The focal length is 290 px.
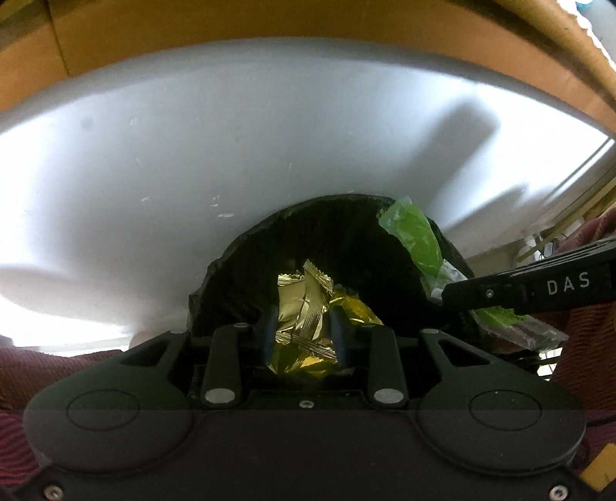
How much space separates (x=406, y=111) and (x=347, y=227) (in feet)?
0.397

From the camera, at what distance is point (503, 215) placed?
474 millimetres

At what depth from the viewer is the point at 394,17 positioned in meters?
0.088

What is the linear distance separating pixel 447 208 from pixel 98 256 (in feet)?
1.328

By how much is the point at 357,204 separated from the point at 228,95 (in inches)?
6.00

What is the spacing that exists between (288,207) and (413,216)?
10.2 centimetres

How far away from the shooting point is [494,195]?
0.360m

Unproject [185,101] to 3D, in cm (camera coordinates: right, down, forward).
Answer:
(-6.2, -7.3, 12.5)

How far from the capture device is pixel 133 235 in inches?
8.26

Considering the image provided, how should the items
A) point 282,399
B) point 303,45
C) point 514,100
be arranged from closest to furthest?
point 282,399, point 303,45, point 514,100

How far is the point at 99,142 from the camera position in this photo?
4.83 inches

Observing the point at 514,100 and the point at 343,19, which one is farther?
the point at 514,100

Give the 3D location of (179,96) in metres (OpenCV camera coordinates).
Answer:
(-0.063, -0.074, 0.121)

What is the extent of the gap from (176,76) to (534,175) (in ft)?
1.613

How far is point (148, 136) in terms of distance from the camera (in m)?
0.135

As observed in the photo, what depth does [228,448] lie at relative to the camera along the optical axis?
1.71 inches

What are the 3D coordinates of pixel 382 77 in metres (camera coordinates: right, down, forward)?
(0.045, -0.097, 0.144)

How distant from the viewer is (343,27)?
0.303ft

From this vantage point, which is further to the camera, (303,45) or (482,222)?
(482,222)

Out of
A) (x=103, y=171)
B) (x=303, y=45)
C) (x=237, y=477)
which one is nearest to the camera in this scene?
(x=237, y=477)

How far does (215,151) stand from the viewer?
0.164m

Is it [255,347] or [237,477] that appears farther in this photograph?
[255,347]

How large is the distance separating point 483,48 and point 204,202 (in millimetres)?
212
